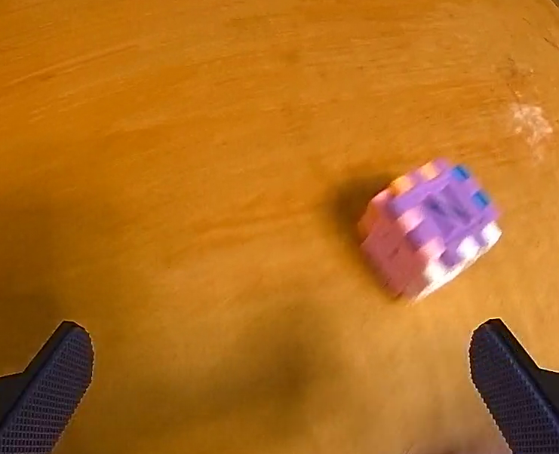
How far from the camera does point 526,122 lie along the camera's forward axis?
0.236 meters

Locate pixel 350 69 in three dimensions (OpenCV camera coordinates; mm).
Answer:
(37, -83, 235)

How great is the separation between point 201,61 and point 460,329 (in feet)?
0.576

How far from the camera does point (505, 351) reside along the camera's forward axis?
0.291 feet

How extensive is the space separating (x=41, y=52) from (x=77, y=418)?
18.9cm

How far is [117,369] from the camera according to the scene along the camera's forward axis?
0.153m

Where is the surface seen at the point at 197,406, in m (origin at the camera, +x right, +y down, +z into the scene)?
(-0.028, 0.062, 0.151)

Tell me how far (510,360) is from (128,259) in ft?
0.453

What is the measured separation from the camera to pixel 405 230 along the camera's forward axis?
6.05 inches

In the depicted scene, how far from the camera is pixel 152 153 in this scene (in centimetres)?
19.7

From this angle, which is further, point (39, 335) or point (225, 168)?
point (225, 168)

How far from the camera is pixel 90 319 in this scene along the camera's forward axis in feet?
0.526

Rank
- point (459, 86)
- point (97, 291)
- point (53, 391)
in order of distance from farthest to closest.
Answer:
point (459, 86), point (97, 291), point (53, 391)

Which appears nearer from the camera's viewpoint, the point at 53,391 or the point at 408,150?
the point at 53,391

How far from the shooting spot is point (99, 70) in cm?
21.6

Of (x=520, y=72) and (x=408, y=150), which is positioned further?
(x=520, y=72)

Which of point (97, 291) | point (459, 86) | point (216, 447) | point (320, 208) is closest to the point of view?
point (216, 447)

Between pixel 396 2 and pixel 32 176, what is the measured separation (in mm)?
238

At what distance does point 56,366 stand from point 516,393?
9.5cm

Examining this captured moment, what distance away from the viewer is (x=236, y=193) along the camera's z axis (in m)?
0.192

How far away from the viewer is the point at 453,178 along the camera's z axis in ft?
0.531

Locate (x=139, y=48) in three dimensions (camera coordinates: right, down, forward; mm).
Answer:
(-74, -94, 226)

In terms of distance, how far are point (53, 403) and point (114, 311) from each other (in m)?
0.079
